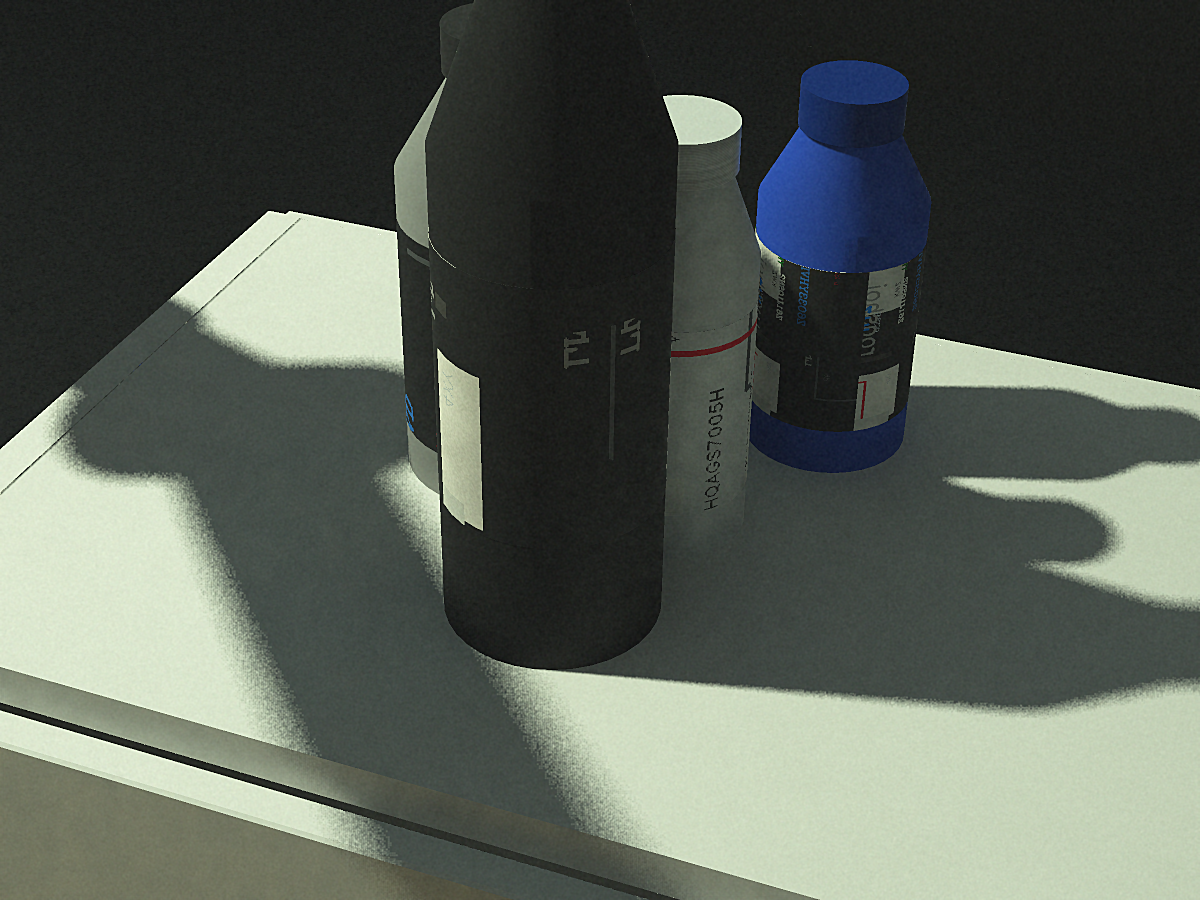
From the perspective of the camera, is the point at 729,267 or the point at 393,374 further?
the point at 393,374

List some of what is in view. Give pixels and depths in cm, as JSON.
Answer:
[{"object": "bottle", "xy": [839, 275], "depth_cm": 55.9}]

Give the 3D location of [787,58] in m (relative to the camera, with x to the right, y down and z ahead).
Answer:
(0.345, -0.720, 3.634)

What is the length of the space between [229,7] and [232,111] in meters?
0.48

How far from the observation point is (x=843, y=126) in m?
0.54

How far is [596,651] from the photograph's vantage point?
1.707ft

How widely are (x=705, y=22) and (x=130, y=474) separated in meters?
3.25

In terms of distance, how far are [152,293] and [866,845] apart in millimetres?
2551

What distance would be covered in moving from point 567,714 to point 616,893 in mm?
51

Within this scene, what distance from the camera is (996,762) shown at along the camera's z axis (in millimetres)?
494

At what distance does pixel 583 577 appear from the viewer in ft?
1.66

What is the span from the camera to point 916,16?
3.45 meters

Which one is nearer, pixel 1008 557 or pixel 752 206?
pixel 1008 557

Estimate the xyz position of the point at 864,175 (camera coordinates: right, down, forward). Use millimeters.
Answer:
(74, -76, 550)

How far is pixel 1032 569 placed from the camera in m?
0.56

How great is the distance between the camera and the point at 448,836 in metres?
0.68

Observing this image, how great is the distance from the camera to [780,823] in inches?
18.71

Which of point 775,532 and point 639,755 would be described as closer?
point 639,755
